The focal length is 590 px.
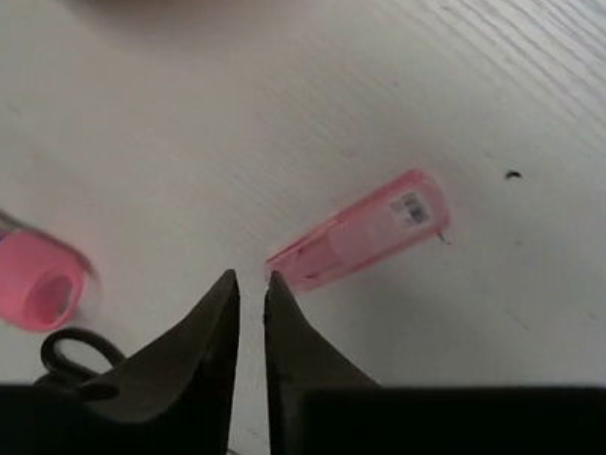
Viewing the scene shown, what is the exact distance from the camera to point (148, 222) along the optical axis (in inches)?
11.21

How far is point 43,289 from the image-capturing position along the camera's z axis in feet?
0.897

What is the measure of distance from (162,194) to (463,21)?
0.498ft

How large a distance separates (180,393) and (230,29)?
0.206 meters

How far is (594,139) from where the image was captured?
22.7cm

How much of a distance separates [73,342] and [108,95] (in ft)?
0.439

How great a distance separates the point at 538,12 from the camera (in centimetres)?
22.0

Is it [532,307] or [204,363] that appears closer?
[204,363]

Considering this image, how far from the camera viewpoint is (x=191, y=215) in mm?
278

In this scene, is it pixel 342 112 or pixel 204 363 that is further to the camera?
pixel 342 112

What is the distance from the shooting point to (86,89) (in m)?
0.275

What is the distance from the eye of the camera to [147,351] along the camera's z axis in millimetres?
92

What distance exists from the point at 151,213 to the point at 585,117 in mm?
191

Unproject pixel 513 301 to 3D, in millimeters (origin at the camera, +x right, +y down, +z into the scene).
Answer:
(87, 31, 250)

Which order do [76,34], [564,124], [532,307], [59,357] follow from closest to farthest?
[564,124]
[532,307]
[76,34]
[59,357]

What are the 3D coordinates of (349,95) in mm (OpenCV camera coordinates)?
(19, -54, 245)

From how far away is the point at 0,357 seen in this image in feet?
1.089

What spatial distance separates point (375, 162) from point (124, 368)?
0.180 m

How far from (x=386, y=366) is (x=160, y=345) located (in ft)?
0.627

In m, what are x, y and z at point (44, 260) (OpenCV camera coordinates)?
(-0.123, 0.016, 0.275)

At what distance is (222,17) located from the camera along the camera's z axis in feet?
0.820

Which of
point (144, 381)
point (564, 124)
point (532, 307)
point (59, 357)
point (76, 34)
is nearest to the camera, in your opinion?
point (144, 381)

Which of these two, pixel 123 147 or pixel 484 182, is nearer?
pixel 484 182
